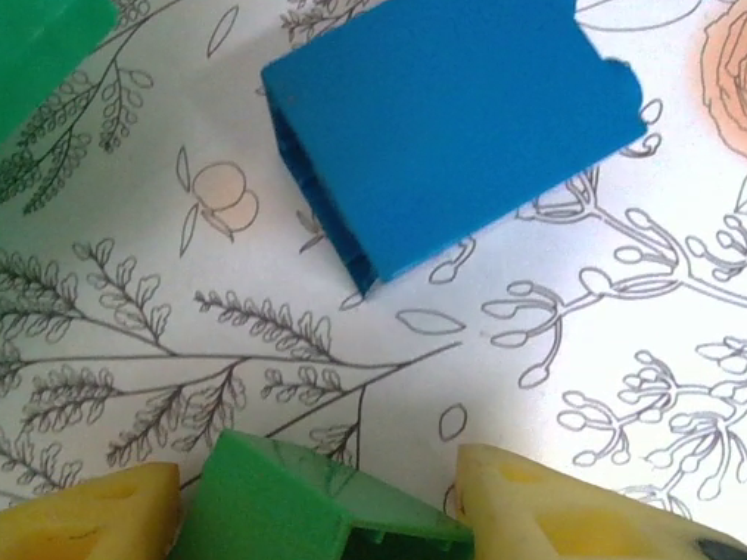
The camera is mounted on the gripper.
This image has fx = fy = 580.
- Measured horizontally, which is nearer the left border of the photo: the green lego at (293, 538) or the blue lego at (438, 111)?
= the green lego
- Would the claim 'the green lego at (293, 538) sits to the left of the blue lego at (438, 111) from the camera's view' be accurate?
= yes
